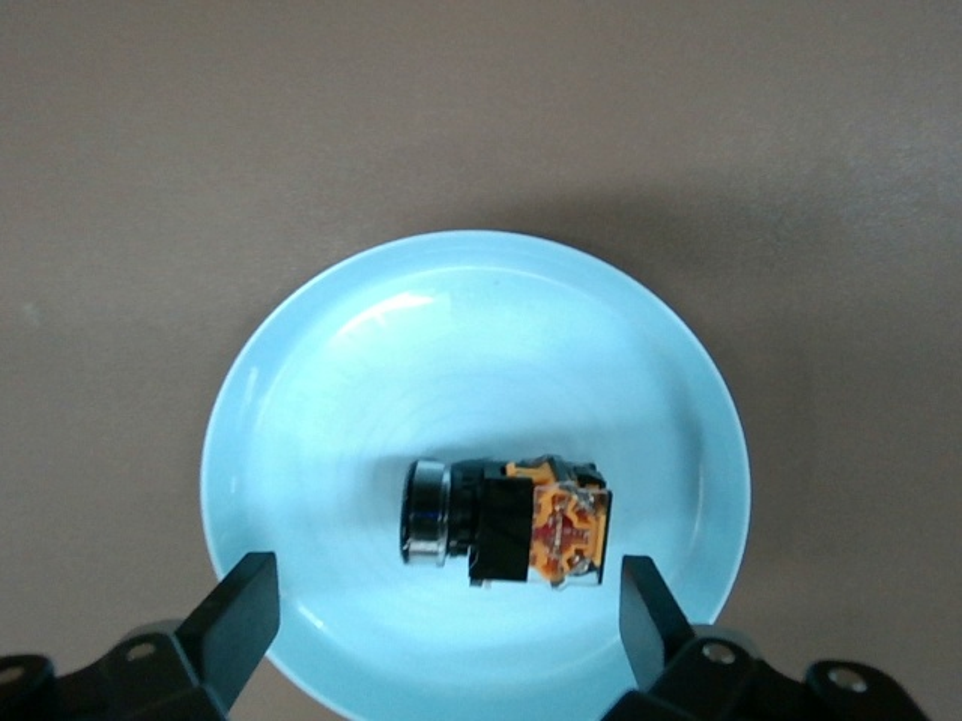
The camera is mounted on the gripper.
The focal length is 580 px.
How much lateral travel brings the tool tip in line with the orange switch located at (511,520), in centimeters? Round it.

Close to 2 cm right.

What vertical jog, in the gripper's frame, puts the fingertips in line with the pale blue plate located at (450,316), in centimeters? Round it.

Move the gripper 8 cm up.

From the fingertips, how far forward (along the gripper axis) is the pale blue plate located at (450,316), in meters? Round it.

0.04 m ahead.

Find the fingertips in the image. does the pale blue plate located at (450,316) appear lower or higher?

In the image, the pale blue plate located at (450,316) appears higher than the fingertips.

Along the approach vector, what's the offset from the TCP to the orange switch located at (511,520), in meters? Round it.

Still 0.02 m.

